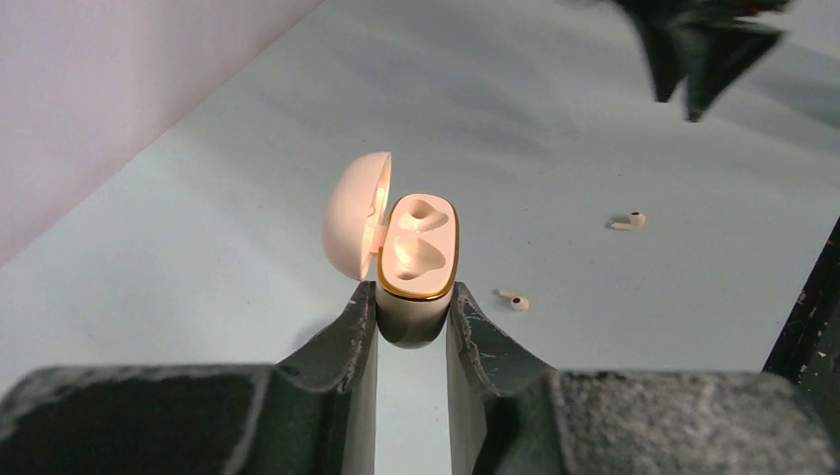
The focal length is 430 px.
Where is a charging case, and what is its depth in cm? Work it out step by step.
Location: (412, 242)
Edges: (346, 170), (445, 310)
Size in pixels = sqrt((445 - 346)**2 + (310 - 170)**2) = 171 px
Physical size ~ 4.9 cm
Depth = focal length * physical size / size in pixels = 430 * 4.9 / 171 = 12.3 cm
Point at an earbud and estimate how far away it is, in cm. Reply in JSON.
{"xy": [637, 217], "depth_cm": 42.0}
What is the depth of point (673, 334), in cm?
37.2
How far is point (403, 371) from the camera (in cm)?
39.0
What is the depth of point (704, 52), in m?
0.304
